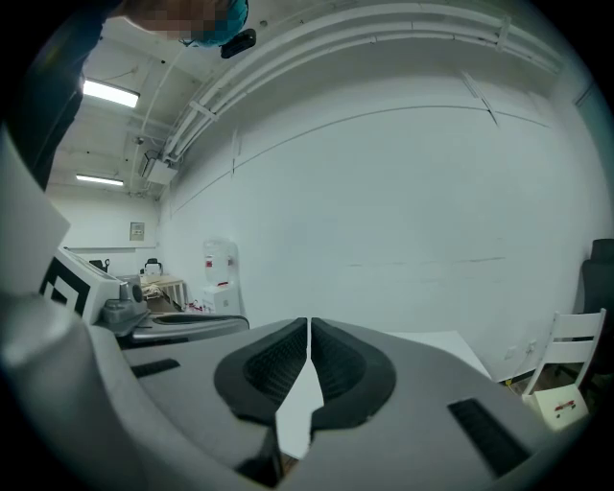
<question>From the camera's point of view, which is nearer: pixel (364, 293) or pixel (306, 164)?</question>
<answer>pixel (364, 293)</answer>
<question>Which is closest to the camera between pixel (239, 268) and pixel (350, 293)?</question>
<answer>pixel (350, 293)</answer>
<question>Which is the closer of the two, pixel (342, 242) or pixel (282, 305)?</question>
<answer>pixel (342, 242)</answer>
<question>Compute the norm of the vector from pixel (280, 206) to pixel (350, 293). Use cm. Just the number.</question>
<answer>83.9</answer>
<question>Find the depth of pixel (280, 206). Use cm. Just the number.</question>
<answer>114.0</answer>
<question>What distance is there between pixel (364, 293) and pixel (306, 164)? Use cm. Just the number.</question>
<answer>101.5</answer>
